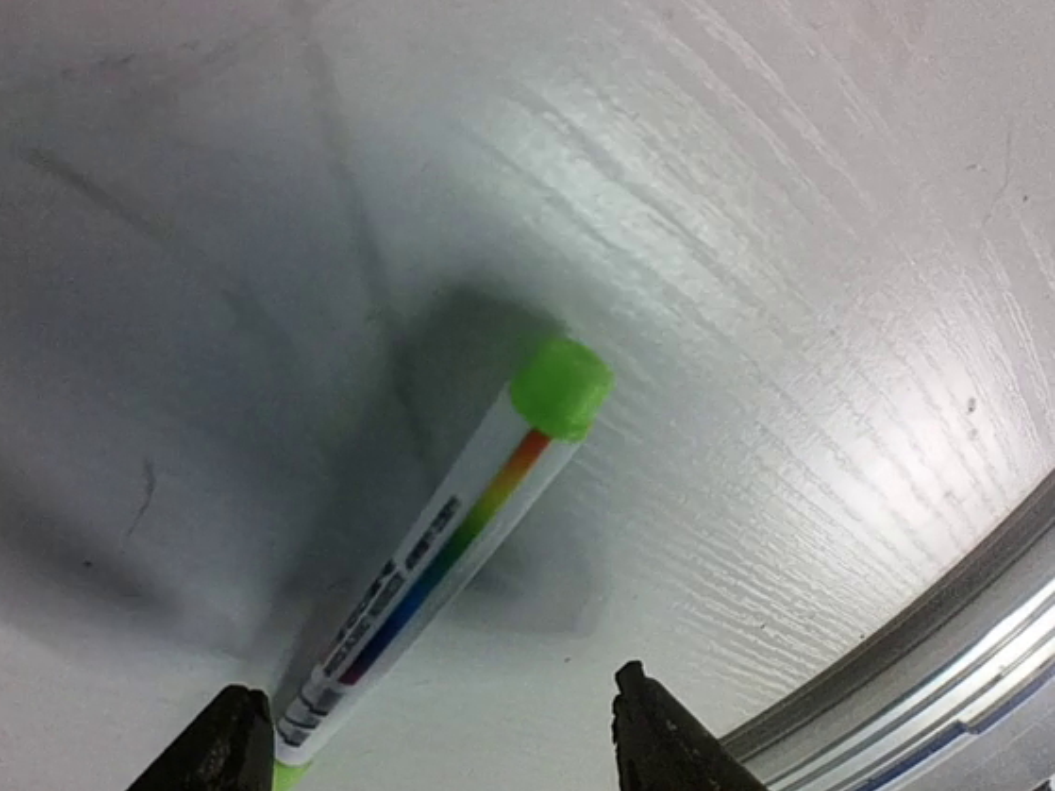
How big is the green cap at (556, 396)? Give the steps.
True size: about 1.1 cm
Edges: (536, 427), (588, 349)
Size in the image = sqrt((588 - 536)^2 + (427 - 349)^2) = 94 px
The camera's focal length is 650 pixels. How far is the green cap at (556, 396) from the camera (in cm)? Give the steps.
Distance from the camera = focal length * true size / size in the image = 650 * 1.1 / 94 = 7.6 cm
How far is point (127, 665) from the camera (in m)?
0.113
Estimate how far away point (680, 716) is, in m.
0.079
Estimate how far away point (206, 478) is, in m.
0.087
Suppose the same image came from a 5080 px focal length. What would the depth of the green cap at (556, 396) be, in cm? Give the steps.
Distance from the camera = focal length * true size / size in the image = 5080 * 1.1 / 94 = 59.4 cm
